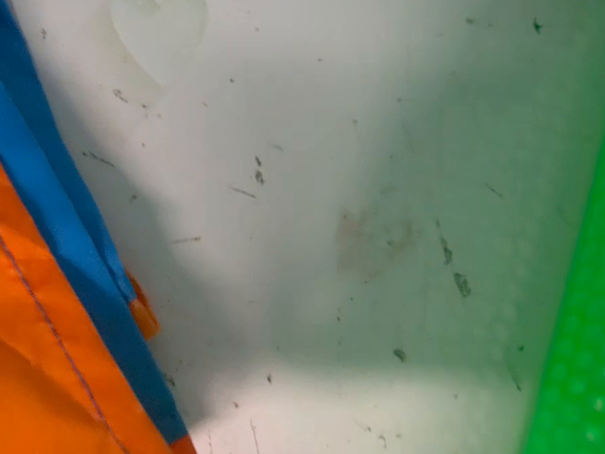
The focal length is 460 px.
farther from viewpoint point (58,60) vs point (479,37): Point (479,37).
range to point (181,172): 159 mm.
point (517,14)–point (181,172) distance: 133 mm.
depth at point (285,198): 165 mm.
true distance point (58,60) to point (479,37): 148 mm.
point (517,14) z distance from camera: 194 mm.
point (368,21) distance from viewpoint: 182 mm.
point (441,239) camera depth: 174 mm.
